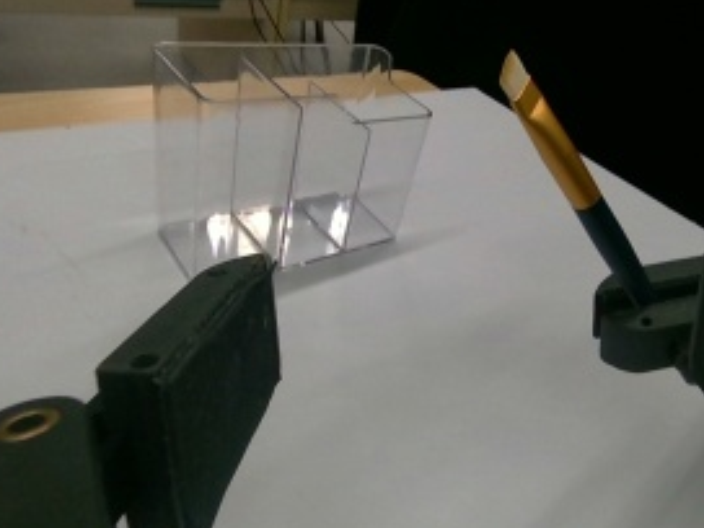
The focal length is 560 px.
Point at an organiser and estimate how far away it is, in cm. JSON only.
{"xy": [291, 128], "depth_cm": 24.8}
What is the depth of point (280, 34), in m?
1.595
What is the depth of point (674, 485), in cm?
25.4
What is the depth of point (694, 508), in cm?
24.6
